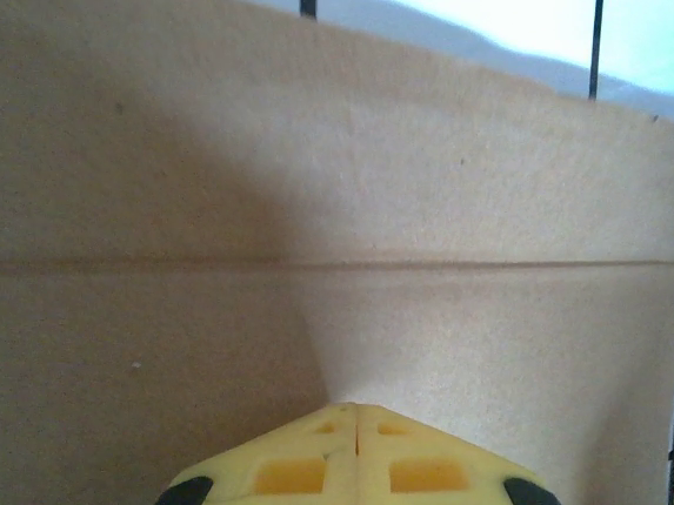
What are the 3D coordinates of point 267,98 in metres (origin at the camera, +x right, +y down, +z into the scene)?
(-0.013, -0.029, 0.089)

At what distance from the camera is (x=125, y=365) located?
0.264 feet

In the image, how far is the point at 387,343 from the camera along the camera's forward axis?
0.356 feet

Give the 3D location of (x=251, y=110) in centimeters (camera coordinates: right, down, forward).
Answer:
(-1.6, -2.6, 8.7)

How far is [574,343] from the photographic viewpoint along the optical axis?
149 mm

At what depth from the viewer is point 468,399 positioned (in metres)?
0.125

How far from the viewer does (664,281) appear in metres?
0.174

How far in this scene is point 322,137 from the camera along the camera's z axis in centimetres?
9.5

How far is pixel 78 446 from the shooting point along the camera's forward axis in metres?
0.078

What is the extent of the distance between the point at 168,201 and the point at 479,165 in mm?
76

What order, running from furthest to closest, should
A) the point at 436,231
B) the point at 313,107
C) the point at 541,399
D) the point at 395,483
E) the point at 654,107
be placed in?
the point at 654,107
the point at 541,399
the point at 436,231
the point at 313,107
the point at 395,483

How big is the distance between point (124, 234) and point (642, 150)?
16.2 centimetres

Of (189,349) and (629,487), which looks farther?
(629,487)

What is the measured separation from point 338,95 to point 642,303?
5.62 inches

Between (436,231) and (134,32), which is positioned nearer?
(134,32)

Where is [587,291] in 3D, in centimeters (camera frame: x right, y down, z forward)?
(8.2, 1.3, 15.0)

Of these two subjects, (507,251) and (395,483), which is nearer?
(395,483)

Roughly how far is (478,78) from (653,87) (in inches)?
3.62

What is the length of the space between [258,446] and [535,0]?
0.135m

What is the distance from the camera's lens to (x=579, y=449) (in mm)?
155

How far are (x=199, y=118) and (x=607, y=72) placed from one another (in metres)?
0.135

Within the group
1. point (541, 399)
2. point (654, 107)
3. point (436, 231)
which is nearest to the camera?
point (436, 231)

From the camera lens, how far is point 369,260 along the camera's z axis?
4.09 inches
